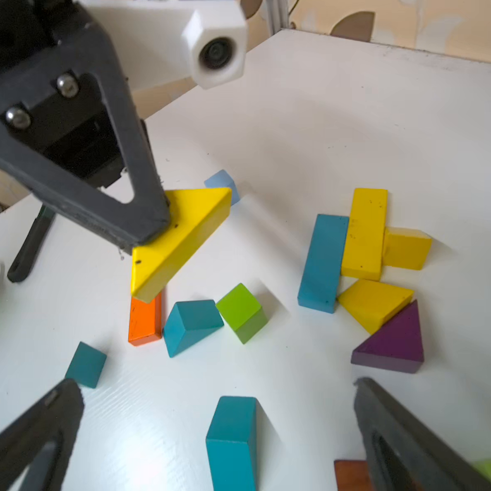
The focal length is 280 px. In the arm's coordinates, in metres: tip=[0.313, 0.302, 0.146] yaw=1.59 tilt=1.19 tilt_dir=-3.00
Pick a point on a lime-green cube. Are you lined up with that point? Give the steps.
Lime-green cube: pixel (240, 307)
Where the gripper would land, going straight down: (274, 446)
Gap right in the picture: about -0.011 m
Gap up in the picture: about 0.086 m
Picture right, in the arm's axes = (cos(yaw), sin(yaw)) = (cos(1.59), sin(1.59)) = (-0.019, 1.000)
Picture up, in the arm's axes = (-sin(yaw), cos(yaw)) = (-1.000, -0.019)
Move = gap right * picture right + gap up * picture up = -0.011 * (-0.019, 1.000) + 0.086 * (-1.000, -0.019) = (-0.086, -0.013) m
Target = tip + move = (0.313, 0.302) + (-0.086, -0.013) = (0.227, 0.289) m
Length of the move = sqrt((-0.086)^2 + (-0.013)^2) = 0.087 m
Lined up (within 0.02 m)? 0.087 >= 0.02, so no
